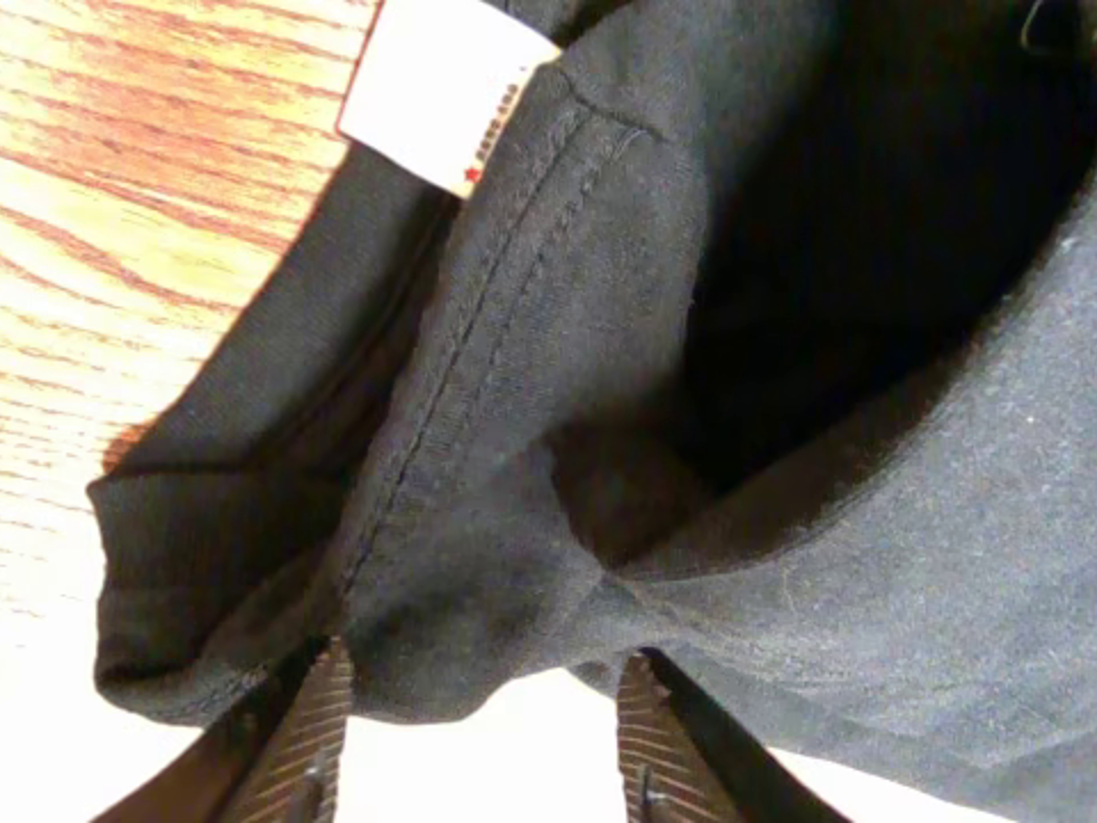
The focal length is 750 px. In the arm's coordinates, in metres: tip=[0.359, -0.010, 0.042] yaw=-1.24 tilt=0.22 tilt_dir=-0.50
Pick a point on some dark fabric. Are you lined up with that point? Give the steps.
Dark fabric: at (748, 401)
Spot straight below the gripper: (454, 560)
Error right in the picture: about 0.053 m
Error up in the picture: about 0.023 m
Picture right, in the arm's axes = (cos(yaw), sin(yaw)) = (cos(-1.24), sin(-1.24)) = (0.325, -0.946)
Picture up, in the arm's axes = (-sin(yaw), cos(yaw)) = (0.946, 0.325)
Move = error right * picture right + error up * picture up = 0.053 * (0.325, -0.946) + 0.023 * (0.946, 0.325) = (0.039, -0.043) m
Goal = tip + move = (0.359, -0.010) + (0.039, -0.043) = (0.398, -0.053) m
Length of the move = sqrt(0.039^2 + (-0.043)^2) = 0.058 m
Lined up (within 0.02 m)? 0.058 >= 0.02, so no
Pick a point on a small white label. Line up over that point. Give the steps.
Small white label: at (453, 56)
Spot straight below the gripper: (454, 560)
Error right in the picture: about 0.003 m
Error up in the picture: about 0.079 m
Picture right, in the arm's axes = (cos(yaw), sin(yaw)) = (cos(-1.24), sin(-1.24)) = (0.325, -0.946)
Picture up, in the arm's axes = (-sin(yaw), cos(yaw)) = (0.946, 0.325)
Move = error right * picture right + error up * picture up = 0.003 * (0.325, -0.946) + 0.079 * (0.946, 0.325) = (0.076, 0.023) m
Goal = tip + move = (0.359, -0.010) + (0.076, 0.023) = (0.435, 0.013) m
Length of the move = sqrt(0.076^2 + 0.023^2) = 0.079 m
Lined up before moving (within 0.02 m)? 0.079 >= 0.02, so no
